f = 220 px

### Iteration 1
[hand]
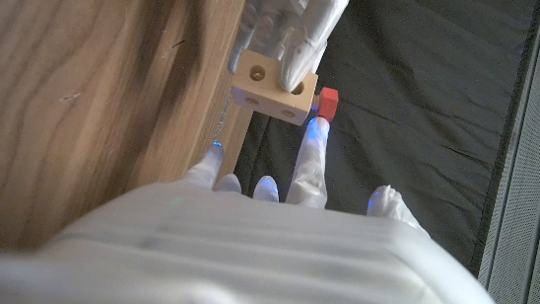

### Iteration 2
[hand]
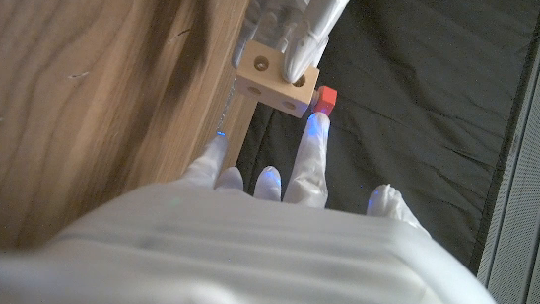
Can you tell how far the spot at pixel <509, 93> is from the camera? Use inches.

28

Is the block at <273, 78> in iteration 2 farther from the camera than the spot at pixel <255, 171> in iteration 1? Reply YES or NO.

NO.

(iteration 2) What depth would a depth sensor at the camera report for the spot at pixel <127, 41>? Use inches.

7

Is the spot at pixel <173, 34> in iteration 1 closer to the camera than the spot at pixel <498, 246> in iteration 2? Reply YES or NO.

YES.

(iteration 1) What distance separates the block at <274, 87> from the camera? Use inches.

6

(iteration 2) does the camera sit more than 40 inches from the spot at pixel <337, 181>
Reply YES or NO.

NO.

